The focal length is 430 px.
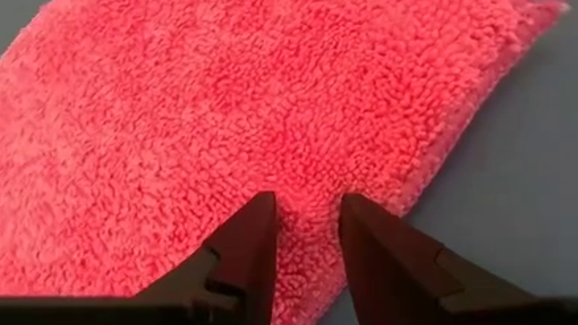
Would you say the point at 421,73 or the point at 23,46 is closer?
the point at 421,73

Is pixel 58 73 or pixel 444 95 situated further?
pixel 58 73

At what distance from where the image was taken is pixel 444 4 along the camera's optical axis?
12.1cm

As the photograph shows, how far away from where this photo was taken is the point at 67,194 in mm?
146

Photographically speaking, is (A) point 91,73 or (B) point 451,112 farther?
(A) point 91,73

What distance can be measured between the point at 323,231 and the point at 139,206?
0.200 ft

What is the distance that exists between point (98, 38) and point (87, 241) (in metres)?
0.075

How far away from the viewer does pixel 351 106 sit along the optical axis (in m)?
0.124

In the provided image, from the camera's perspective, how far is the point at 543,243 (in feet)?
0.359

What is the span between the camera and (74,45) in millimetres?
159

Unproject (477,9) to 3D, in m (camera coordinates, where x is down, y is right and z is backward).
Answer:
(-0.042, 0.051, -0.117)

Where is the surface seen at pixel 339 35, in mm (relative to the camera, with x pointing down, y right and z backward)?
(-39, 15, -129)

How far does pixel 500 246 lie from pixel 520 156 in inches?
0.95

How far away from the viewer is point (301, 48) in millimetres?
132

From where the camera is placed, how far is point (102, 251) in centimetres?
13.8

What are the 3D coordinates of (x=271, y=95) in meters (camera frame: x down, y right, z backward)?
(-0.021, -0.006, -0.132)

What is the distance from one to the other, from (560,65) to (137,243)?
133 millimetres

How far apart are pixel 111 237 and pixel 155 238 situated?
0.054 ft

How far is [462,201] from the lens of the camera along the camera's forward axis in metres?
0.117

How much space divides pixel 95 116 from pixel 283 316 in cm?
9.5

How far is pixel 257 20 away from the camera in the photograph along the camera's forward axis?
13.8 centimetres
